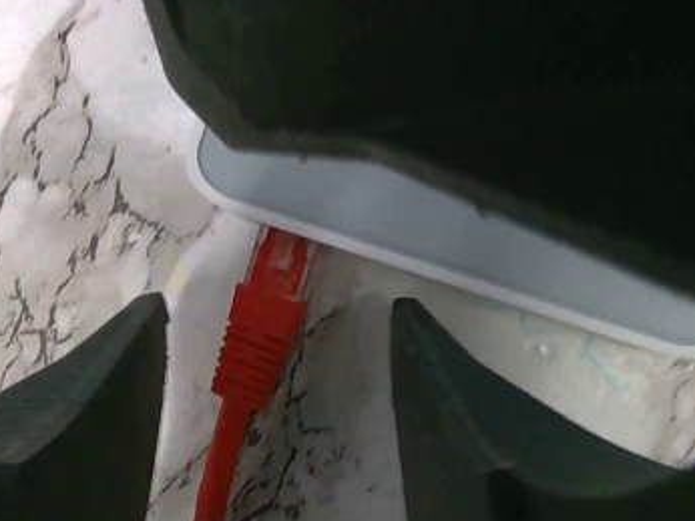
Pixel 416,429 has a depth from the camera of 11 centimetres.
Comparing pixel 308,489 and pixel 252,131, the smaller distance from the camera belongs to pixel 252,131.
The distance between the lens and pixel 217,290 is 16 centimetres.
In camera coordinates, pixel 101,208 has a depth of 17 centimetres.
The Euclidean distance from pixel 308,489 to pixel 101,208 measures 7 centimetres.
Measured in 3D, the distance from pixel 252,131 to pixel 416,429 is 5 centimetres.
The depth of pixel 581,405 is 16 centimetres.
